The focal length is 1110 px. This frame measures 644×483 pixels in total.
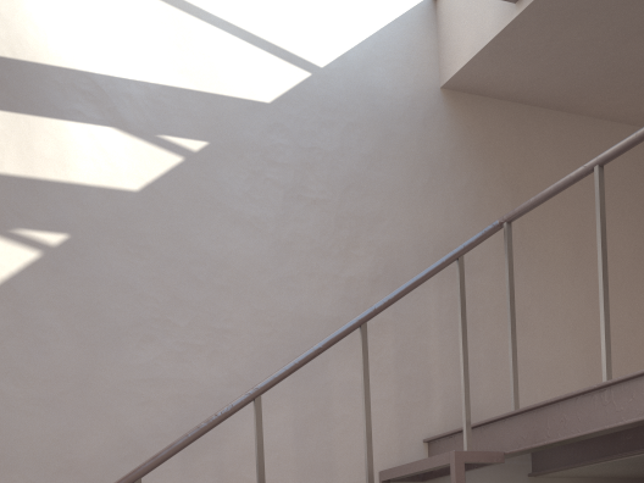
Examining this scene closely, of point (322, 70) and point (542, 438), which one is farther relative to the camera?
point (322, 70)

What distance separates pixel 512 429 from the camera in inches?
214

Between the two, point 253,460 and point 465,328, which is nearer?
point 465,328

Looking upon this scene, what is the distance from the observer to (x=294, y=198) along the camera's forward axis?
6440 millimetres

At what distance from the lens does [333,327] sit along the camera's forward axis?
6304 mm

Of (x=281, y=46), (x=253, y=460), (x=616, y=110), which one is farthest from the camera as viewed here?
(x=616, y=110)

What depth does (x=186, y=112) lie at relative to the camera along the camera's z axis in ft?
20.8

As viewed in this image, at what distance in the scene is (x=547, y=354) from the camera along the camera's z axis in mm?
6765

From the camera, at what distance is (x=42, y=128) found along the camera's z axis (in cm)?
605

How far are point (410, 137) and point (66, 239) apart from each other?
2052 mm

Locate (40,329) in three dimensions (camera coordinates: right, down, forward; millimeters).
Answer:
(-1359, 438, 5739)

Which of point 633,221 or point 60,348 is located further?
point 633,221

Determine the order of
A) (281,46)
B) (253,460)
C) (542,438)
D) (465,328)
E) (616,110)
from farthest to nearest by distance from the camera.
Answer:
(616,110)
(281,46)
(253,460)
(465,328)
(542,438)

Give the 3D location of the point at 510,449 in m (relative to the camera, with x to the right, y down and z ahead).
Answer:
(0.91, 0.97, 5.44)

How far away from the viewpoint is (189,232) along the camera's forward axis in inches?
243

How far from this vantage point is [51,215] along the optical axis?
5933mm

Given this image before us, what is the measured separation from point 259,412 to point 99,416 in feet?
3.47

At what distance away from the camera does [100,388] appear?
575 cm

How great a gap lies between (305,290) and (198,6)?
150 centimetres

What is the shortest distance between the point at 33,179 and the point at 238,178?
1.03 meters

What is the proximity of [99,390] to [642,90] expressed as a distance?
363 centimetres

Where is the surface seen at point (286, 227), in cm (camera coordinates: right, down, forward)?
(-19, -6, 637)

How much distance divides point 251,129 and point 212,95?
248 millimetres
